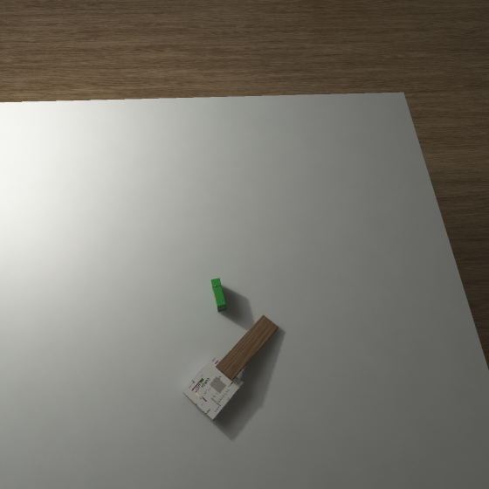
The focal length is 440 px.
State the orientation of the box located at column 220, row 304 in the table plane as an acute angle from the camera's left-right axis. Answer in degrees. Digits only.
76

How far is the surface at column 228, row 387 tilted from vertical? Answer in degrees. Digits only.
90

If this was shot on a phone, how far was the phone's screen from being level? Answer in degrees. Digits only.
29

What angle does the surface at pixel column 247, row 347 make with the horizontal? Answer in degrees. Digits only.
9

